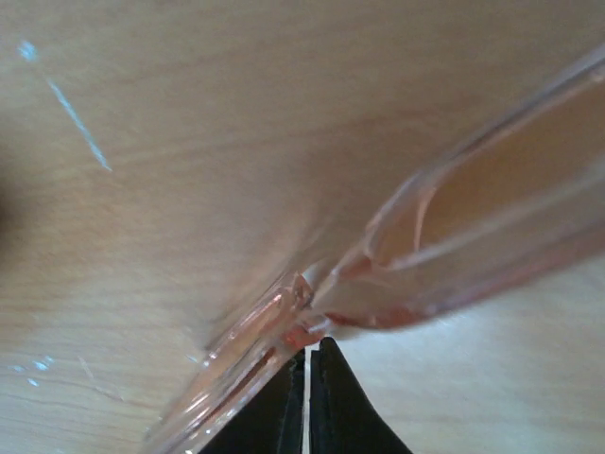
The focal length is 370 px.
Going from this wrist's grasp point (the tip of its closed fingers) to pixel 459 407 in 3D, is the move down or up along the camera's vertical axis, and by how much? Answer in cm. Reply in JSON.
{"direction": "down", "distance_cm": 1.7}

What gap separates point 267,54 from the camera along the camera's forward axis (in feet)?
0.237

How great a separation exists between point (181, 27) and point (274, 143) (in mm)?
29

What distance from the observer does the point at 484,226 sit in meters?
0.076

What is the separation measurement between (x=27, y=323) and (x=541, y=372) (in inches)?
6.83

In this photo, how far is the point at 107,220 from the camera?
10.5cm

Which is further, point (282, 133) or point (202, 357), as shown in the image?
point (202, 357)

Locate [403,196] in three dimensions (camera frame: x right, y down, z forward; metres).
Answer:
(0.021, -0.006, 0.078)

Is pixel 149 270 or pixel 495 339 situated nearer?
pixel 495 339

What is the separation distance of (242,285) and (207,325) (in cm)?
2.3

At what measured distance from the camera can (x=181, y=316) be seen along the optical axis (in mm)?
115

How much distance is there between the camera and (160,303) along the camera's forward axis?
11.5 centimetres

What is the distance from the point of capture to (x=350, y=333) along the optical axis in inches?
3.88

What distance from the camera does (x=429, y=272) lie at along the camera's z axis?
84 mm

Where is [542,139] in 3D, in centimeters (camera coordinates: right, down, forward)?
(4.3, -1.5, 6.6)

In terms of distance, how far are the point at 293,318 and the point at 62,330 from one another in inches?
3.80

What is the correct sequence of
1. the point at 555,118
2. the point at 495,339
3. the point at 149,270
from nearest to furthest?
the point at 555,118 → the point at 495,339 → the point at 149,270

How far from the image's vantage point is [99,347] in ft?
0.448

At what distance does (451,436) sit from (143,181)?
11.2 cm

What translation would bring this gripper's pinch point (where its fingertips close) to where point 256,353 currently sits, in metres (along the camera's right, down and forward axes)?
(-0.015, 0.006, 0.016)

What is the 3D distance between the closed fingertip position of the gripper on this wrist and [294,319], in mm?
10

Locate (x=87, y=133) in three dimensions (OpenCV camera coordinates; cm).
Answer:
(-5.5, -2.3, 9.3)

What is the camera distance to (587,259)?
73mm

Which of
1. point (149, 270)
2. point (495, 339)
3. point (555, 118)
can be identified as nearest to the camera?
point (555, 118)

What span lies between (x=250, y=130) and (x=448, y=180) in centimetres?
4.3

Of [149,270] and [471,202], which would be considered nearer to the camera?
[471,202]

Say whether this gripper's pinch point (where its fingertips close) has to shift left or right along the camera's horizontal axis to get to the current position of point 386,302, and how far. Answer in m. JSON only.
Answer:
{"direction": "right", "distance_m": 0.019}
